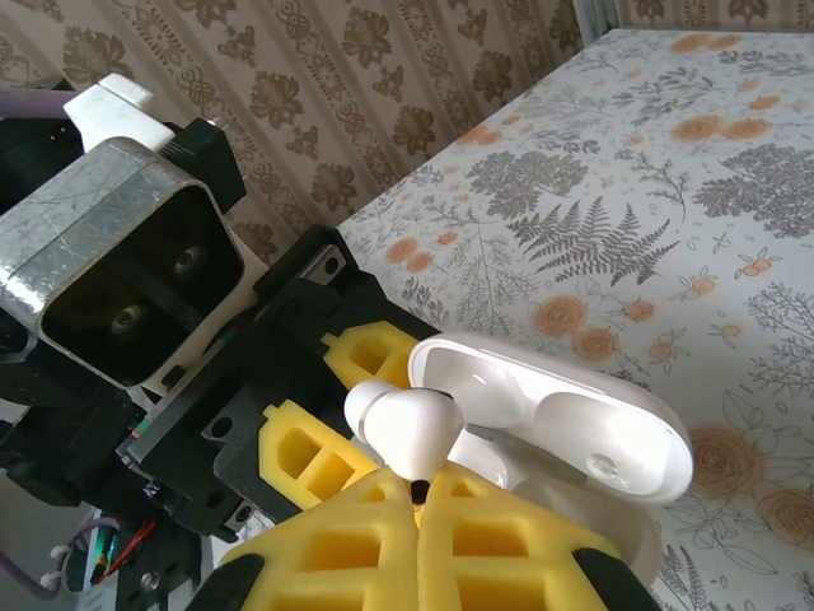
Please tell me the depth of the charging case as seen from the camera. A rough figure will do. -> roughly 10cm
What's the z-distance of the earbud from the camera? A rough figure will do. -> roughly 8cm
